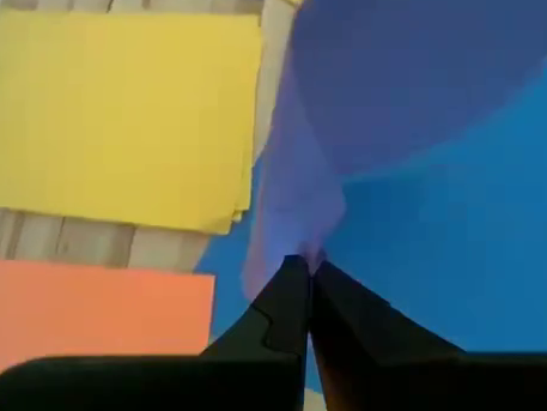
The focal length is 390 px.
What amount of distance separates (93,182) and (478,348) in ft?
1.307

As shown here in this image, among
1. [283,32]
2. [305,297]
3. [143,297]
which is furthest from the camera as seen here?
[283,32]

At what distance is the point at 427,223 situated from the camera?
381 millimetres

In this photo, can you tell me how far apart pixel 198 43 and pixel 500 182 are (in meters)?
0.355

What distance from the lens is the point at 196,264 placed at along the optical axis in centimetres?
37.1

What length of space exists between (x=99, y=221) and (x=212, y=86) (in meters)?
0.182

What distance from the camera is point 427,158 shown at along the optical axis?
0.398 meters

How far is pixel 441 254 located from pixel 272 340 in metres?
0.352

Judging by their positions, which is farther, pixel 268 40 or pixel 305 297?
pixel 268 40

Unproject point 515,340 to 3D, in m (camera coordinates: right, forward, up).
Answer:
(0.220, 0.351, -0.123)

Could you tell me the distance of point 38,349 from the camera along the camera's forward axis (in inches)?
13.74

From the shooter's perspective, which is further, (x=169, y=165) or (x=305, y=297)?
(x=169, y=165)

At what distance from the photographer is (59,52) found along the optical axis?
17.02 inches

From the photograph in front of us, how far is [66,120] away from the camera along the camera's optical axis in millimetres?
409

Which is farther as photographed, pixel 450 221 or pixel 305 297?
pixel 450 221

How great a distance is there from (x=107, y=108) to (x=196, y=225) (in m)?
0.164

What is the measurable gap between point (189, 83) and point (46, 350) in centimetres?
29.7

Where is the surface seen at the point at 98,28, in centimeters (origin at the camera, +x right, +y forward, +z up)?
(-19.9, 44.2, 20.2)

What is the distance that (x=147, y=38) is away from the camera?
43.8cm

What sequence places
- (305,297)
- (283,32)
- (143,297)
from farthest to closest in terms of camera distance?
(283,32) → (143,297) → (305,297)

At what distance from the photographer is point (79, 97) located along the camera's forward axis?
417 millimetres

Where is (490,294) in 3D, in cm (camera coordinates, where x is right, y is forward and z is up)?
(20.3, 36.2, -8.3)

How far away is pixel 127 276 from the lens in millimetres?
367
